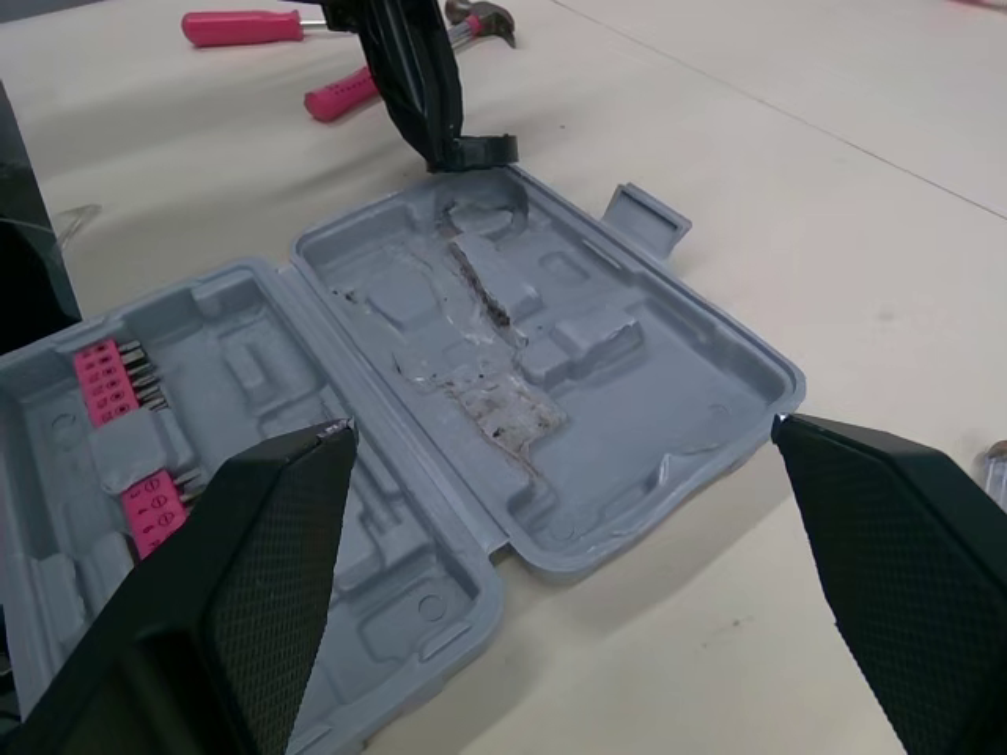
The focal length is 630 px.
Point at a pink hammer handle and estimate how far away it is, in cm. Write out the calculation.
Location: (208, 27)
Edge pixels: (183, 29), (301, 29)
Apparent span = 301 - 183 = 118 px
Physical span ≈ 8.5 cm
Distance = focal length · physical span / apparent span = 630 · 8.5 / 118 = 45.4 cm
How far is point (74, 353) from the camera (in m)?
0.239
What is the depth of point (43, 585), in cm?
18.0
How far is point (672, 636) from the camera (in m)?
0.180
